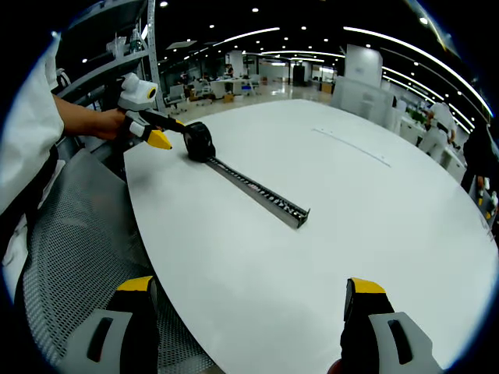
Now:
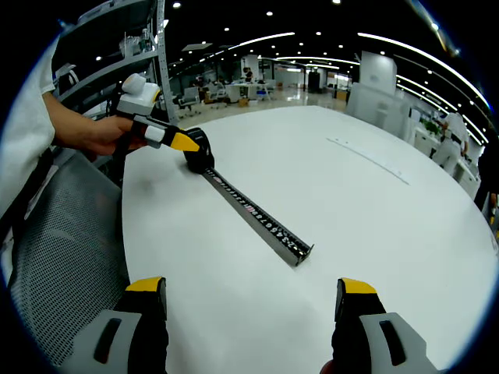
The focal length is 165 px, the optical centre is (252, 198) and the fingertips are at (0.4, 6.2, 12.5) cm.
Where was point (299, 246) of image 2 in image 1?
[298, 211]
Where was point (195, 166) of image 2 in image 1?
[197, 156]
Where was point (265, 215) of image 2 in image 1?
[267, 190]
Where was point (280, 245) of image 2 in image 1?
[282, 212]
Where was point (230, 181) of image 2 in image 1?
[232, 167]
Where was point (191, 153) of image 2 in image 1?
[193, 145]
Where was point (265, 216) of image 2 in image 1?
[267, 191]
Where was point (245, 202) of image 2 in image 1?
[248, 182]
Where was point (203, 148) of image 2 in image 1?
[206, 139]
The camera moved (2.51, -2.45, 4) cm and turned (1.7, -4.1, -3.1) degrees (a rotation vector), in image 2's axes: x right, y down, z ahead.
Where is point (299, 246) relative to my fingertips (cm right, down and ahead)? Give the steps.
Same point in image 1: (298, 211)
Lens distortion: small
Without the rotation = (298, 211) rotated by (-1.7, 4.1, 3.1) degrees = (310, 219)
Disparity in y = 219 − 246 = -27 px
Pixels from centre = 219 − 198 = 21 px
Depth = (focal length × move down − pixels from centre × move ahead) ÷ disparity = (165 × (-2.45) − 21 × 4) ÷ (-27) = (-404.25 − 84) ÷ (-27) = -488.25 ÷ (-27) = 18.1 cm
Right of the camera ≈ 5.4 cm
Down from the camera ≈ 5.6 cm
From the fingertips = (right, down, depth) − fingertips = (5.4, 5.6, 18.1) − (0.4, 6.2, 12.5) = (5.0, -0.6, 5.6) cm
If I closed now, would that point be between the fingertips? no
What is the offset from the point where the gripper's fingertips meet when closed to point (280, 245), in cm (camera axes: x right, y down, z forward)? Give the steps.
Same point in image 1: (282, 212)
Lens distortion: small
Without the rotation = (282, 212) rotated by (-1.7, 4.1, 3.1) degrees = (294, 219)
Disparity in y = 219 − 245 = -26 px
Pixels from centre = 219 − 198 = 21 px
Depth = (focal length × move down − pixels from centre × move ahead) ÷ disparity = (165 × (-2.45) − 21 × 4) ÷ (-26) = (-404.25 − 84) ÷ (-26) = -488.25 ÷ (-26) = 18.8 cm
Right of the camera ≈ 3.3 cm
Down from the camera ≈ 5.6 cm
From the fingertips = (right, down, depth) − fingertips = (3.3, 5.6, 18.8) − (0.4, 6.2, 12.5) = (2.9, -0.6, 6.3) cm
If I closed now, would that point be between the fingertips? no
